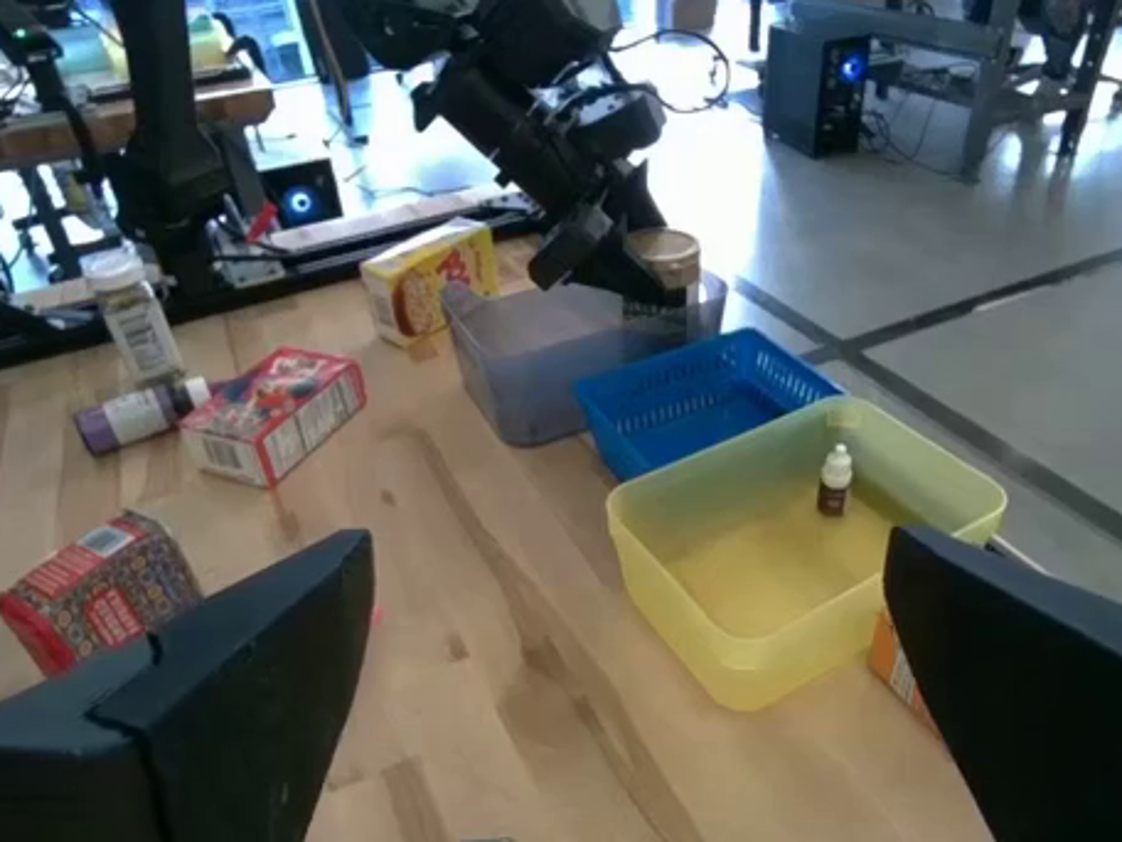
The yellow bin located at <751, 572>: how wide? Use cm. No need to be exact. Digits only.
14
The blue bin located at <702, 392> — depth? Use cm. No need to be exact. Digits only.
59
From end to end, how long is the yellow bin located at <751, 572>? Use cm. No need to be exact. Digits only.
19
